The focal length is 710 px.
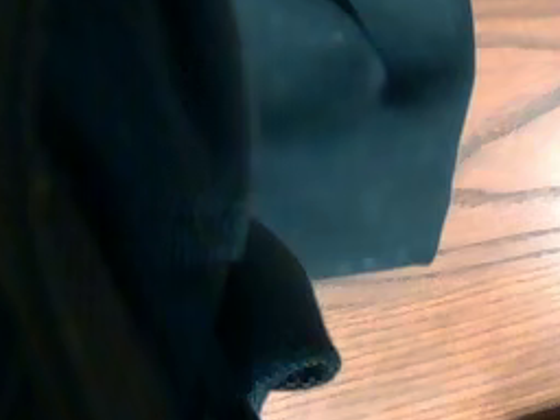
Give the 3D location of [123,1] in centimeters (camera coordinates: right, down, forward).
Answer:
(-4.5, -5.9, 19.5)

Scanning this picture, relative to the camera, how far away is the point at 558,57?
1.000ft

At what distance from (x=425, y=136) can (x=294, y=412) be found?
136 mm

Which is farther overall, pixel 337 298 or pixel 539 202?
pixel 539 202

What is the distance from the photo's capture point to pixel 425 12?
25.9 cm

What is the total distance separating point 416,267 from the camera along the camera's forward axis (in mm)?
322

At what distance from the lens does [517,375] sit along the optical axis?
0.387 meters

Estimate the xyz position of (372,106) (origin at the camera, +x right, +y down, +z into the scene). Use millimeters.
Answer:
(33, -38, 267)

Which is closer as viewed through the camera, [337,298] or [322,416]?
[337,298]

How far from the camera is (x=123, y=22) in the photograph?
19.5cm

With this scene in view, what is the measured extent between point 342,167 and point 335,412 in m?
0.129

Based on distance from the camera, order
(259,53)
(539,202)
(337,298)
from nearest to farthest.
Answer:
(259,53) → (337,298) → (539,202)

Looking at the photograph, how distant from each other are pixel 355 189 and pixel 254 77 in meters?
0.066

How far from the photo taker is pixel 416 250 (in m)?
0.313

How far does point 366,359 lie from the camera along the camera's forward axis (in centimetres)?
33.4

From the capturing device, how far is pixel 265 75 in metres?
0.241

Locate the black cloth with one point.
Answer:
(123, 119)

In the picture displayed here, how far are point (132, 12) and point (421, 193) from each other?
0.150 metres
